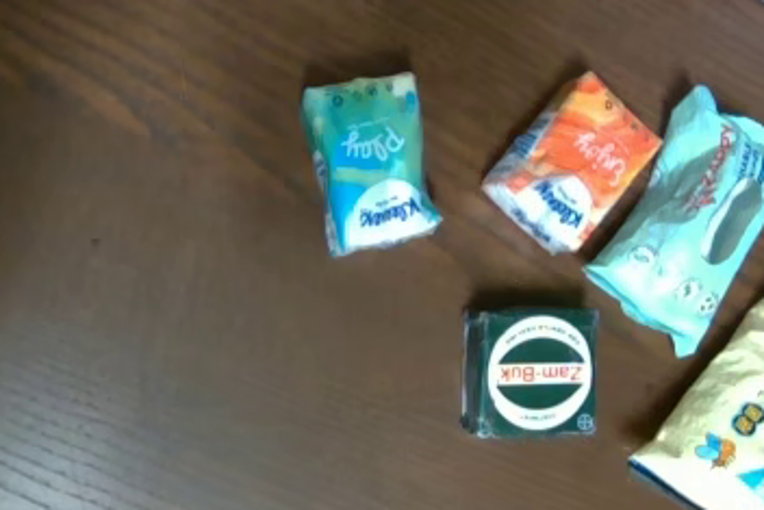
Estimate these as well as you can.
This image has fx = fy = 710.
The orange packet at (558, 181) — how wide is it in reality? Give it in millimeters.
74

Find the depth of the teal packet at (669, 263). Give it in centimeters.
34

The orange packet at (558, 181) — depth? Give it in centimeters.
33

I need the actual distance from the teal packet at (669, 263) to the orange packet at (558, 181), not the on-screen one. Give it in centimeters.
7

